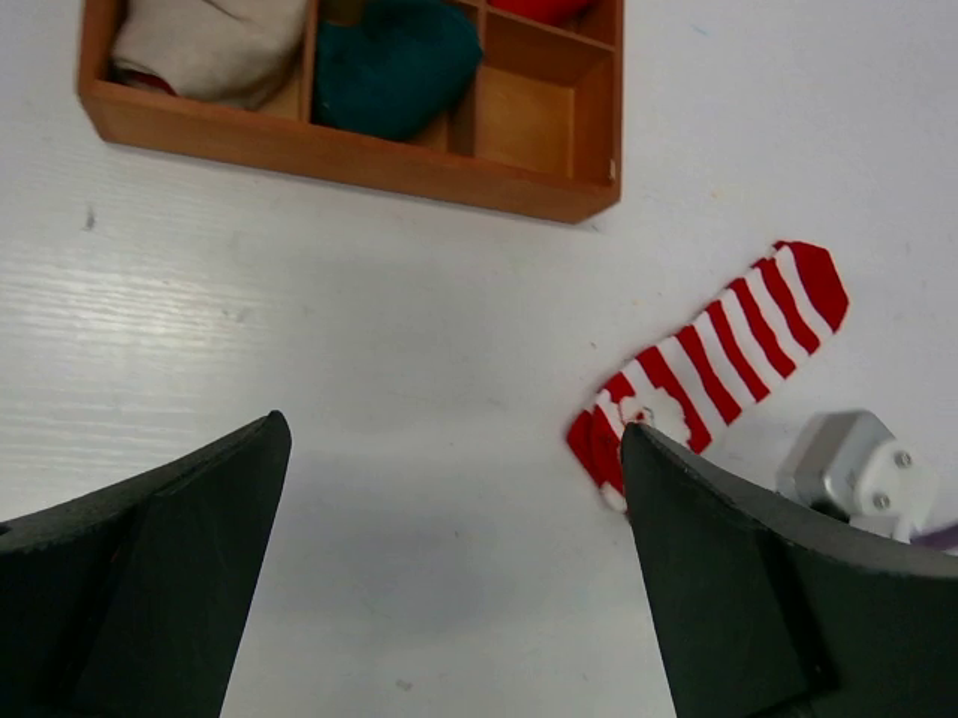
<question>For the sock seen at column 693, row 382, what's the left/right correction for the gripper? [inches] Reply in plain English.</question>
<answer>I'd say 5.9 inches to the right.</answer>
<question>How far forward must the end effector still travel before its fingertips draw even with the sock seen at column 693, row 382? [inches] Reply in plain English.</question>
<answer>Something like 6.4 inches.</answer>
